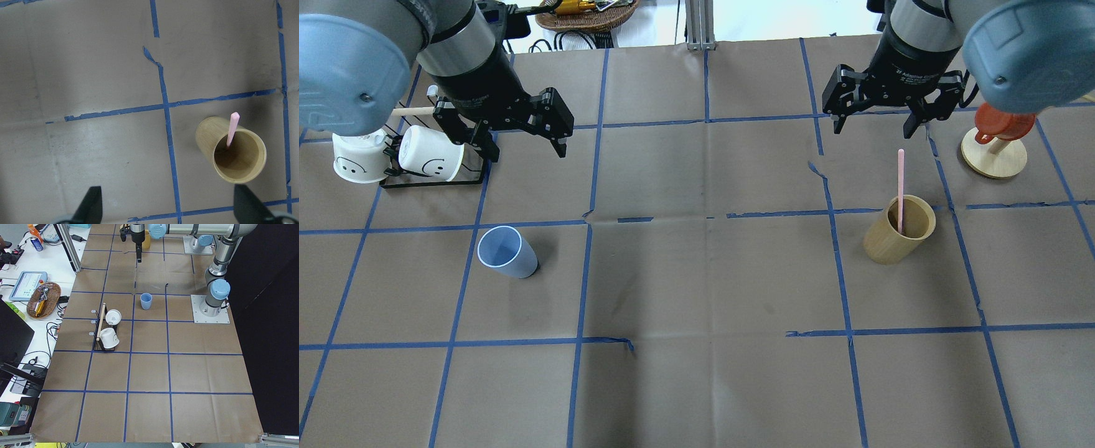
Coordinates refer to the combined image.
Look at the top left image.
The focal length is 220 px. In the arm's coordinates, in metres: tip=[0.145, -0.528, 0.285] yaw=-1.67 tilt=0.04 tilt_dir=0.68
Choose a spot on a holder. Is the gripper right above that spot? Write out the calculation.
Holder: pixel (233, 149)
Where the gripper would land: (160, 131)
Gap right in the image: about 0.139 m
Gap up in the image: about -0.032 m
Image right, in the arm's axes = (cos(yaw), sin(yaw)) = (cos(-1.67), sin(-1.67)) = (-0.099, -0.995)
Image up, in the arm's axes = (-sin(yaw), cos(yaw)) = (0.995, -0.099)
Move = gap right * image right + gap up * image up = 0.139 * (-0.099, -0.995) + (-0.032) * (0.995, -0.099) = (-0.046, -0.135) m
Target = tip + move = (0.145, -0.528) + (-0.046, -0.135) = (0.099, -0.663) m
Distance to move = sqrt((-0.046)^2 + (-0.135)^2) = 0.143 m
Lined up (within 0.02 m)? 0.143 >= 0.02, so no
